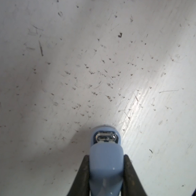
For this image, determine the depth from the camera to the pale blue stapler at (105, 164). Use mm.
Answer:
Roughly 71 mm from the viewpoint.
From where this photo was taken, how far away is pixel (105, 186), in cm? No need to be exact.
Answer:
Around 7 cm.
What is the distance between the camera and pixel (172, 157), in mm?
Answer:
It's about 119 mm away.
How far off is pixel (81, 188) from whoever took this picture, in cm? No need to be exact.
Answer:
Estimated at 6 cm.
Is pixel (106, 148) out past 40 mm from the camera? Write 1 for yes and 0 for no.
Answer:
1
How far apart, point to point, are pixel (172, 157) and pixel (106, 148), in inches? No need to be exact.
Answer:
4 in or so.
